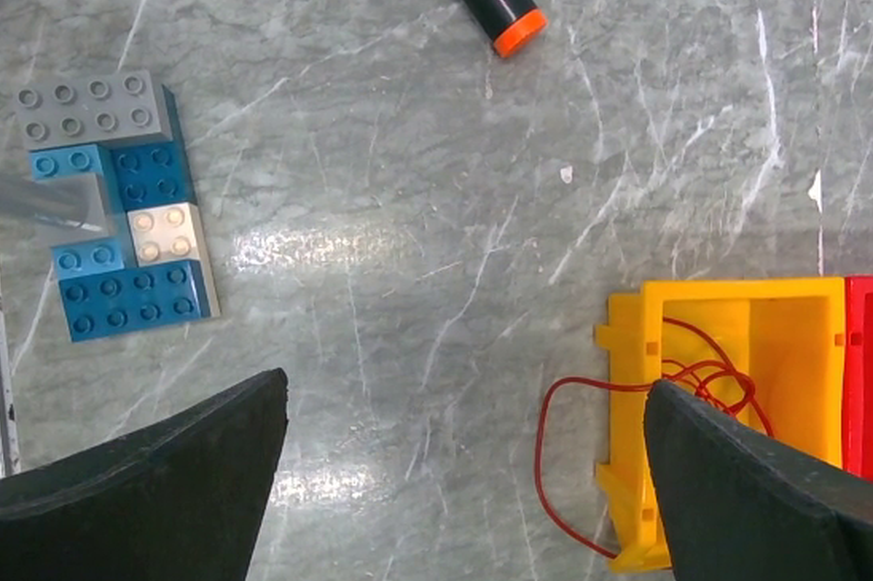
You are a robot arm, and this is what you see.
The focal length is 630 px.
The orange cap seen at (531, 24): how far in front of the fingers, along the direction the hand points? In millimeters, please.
268 millimeters

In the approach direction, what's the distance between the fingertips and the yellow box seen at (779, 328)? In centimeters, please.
16.2 centimeters

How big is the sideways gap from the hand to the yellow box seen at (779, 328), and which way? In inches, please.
Right 7.3 inches

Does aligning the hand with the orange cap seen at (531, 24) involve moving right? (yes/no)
Yes

